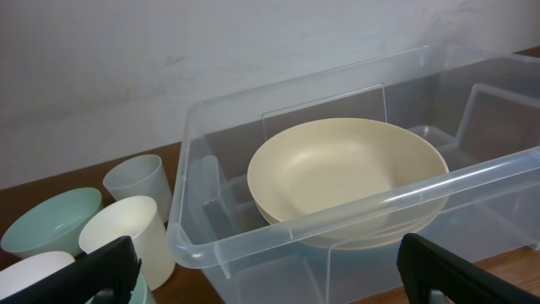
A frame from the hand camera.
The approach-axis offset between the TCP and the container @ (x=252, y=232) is 5.6 cm.
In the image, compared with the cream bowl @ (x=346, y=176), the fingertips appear lower.
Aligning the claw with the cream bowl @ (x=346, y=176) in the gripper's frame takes 9.8 cm right and 11.2 cm down.
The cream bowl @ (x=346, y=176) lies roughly 27.8 cm from the fingertips.
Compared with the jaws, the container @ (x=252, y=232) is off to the left.
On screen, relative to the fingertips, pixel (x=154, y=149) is higher.
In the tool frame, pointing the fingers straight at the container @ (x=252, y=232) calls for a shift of 1.0 cm left and 4.3 cm down.
